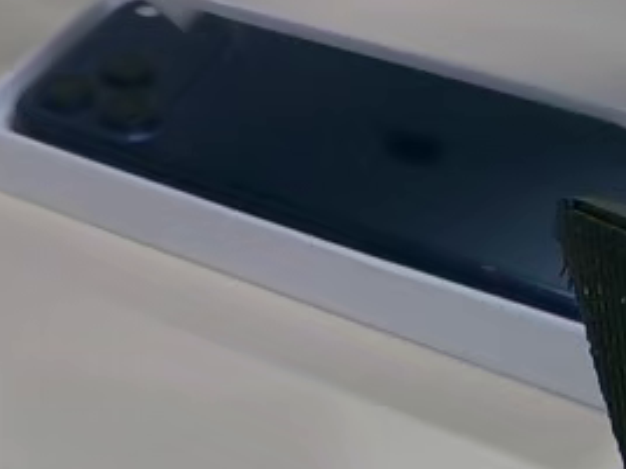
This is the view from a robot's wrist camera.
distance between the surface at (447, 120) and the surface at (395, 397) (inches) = 3
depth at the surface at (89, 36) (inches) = 10
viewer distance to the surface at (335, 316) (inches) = 9
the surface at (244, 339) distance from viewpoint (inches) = 8
